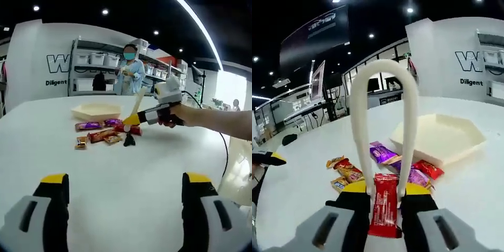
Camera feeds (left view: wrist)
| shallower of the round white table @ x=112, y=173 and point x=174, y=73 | The round white table @ x=112, y=173 |
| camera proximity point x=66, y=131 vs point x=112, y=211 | Point x=112, y=211 |
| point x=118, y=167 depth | 18.9cm |
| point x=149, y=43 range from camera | 313.6cm |
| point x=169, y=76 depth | 345.5cm |
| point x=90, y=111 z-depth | 48.8cm |
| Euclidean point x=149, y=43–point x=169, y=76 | 140.1cm |
